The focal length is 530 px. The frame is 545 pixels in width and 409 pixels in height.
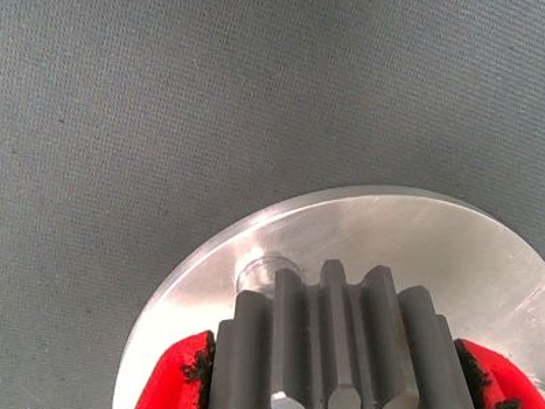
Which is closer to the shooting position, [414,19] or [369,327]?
[369,327]

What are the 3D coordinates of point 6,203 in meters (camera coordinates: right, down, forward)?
(-0.061, 0.000, 0.122)

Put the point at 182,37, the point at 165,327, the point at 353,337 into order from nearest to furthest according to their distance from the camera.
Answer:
1. the point at 353,337
2. the point at 182,37
3. the point at 165,327

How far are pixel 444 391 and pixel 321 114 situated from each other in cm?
7.1

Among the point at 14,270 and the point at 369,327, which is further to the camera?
the point at 14,270

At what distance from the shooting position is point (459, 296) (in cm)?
14.3

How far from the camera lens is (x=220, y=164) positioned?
126 millimetres

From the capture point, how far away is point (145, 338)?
5.36 inches

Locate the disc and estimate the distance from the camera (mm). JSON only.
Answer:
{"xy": [477, 263], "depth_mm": 139}

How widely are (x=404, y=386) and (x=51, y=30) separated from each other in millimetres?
96

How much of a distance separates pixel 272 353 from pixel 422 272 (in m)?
0.07

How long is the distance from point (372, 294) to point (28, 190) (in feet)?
0.27

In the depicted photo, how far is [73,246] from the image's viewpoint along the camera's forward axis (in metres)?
0.13

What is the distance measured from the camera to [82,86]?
0.379 feet

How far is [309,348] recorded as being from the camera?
0.08m

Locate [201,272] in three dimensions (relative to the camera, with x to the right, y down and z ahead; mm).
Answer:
(-17, 17, 131)

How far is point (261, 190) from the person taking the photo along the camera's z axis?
130mm

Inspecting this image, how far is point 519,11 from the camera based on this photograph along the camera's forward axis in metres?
0.12
